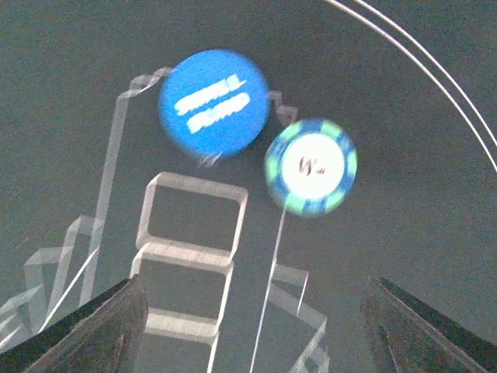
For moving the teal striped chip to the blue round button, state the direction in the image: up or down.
Up
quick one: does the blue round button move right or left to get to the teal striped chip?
Right
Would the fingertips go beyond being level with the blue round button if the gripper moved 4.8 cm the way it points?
No
